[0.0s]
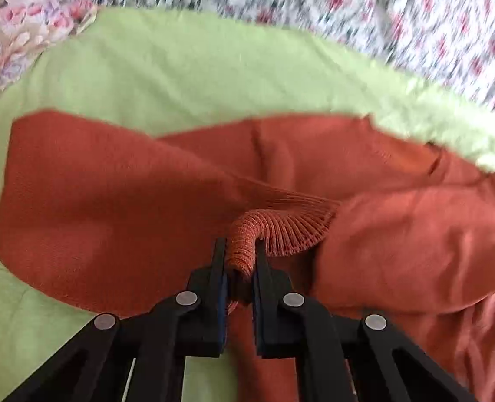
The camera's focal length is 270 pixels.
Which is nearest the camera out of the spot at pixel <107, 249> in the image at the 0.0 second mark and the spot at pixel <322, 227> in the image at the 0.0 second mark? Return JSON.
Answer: {"answer": "spot at pixel <107, 249> in the image at the 0.0 second mark"}
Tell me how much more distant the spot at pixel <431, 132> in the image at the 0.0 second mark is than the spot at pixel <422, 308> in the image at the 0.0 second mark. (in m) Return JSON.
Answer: {"answer_m": 0.204}
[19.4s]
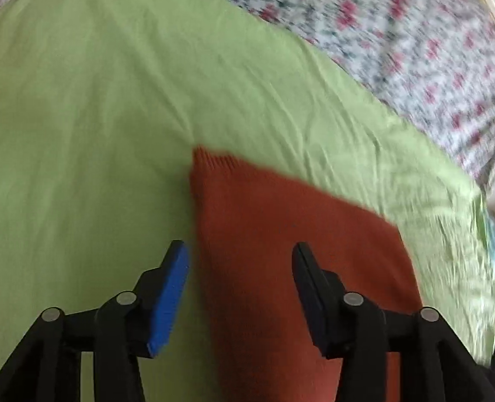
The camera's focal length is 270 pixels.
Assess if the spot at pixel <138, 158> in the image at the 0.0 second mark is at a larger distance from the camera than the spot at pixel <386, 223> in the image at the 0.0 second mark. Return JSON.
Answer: {"answer": false}
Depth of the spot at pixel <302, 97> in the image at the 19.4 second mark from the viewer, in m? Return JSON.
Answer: {"answer_m": 0.338}
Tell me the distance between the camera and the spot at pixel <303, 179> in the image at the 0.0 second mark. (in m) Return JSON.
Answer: {"answer_m": 0.221}
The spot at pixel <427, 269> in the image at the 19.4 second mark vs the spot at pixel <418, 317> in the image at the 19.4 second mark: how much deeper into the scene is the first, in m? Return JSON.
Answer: {"answer_m": 0.280}
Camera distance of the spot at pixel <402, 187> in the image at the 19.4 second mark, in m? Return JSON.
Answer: {"answer_m": 0.419}
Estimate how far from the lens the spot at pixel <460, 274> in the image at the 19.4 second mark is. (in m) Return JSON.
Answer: {"answer_m": 0.389}
